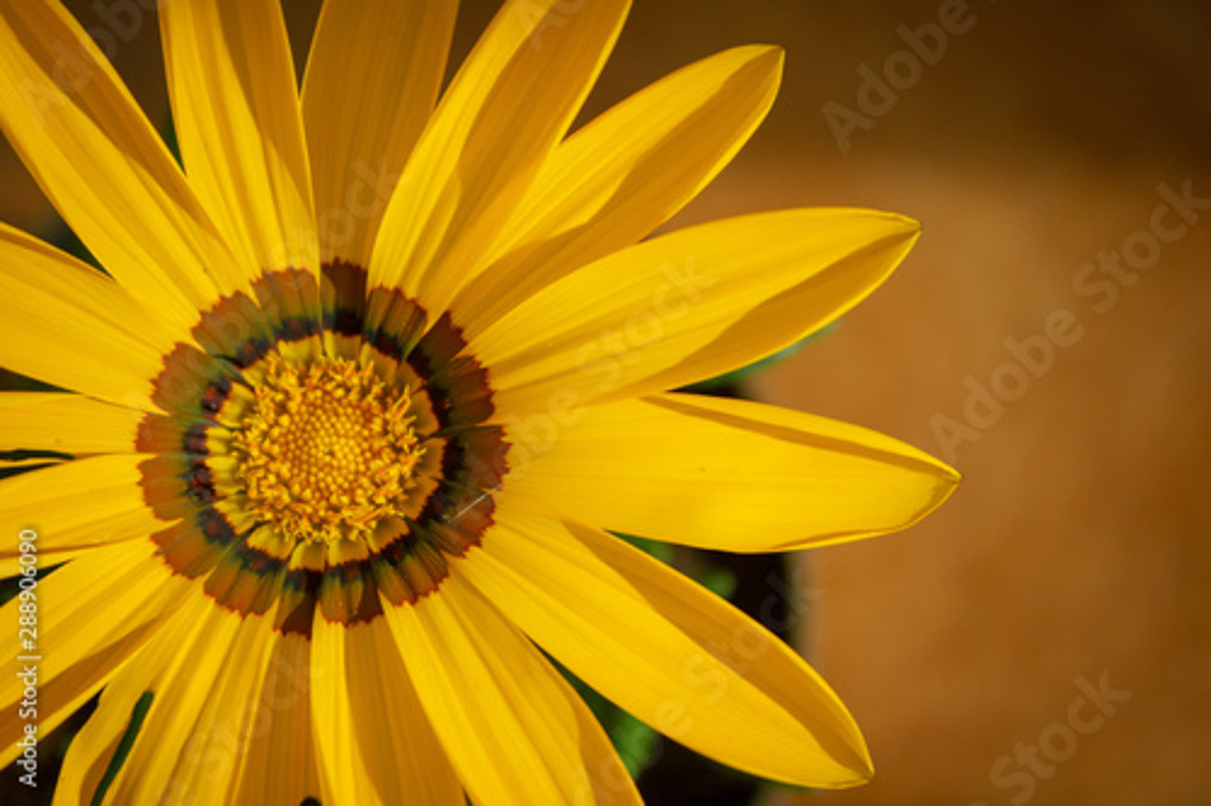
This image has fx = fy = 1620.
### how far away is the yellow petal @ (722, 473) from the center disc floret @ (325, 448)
3.0 centimetres.

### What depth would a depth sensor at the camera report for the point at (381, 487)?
11.7 centimetres.

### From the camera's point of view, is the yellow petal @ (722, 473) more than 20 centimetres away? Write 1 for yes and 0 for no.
0

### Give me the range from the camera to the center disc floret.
11.6 centimetres.

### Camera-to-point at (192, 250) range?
10.4 centimetres.

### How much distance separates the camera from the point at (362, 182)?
10.5 centimetres.

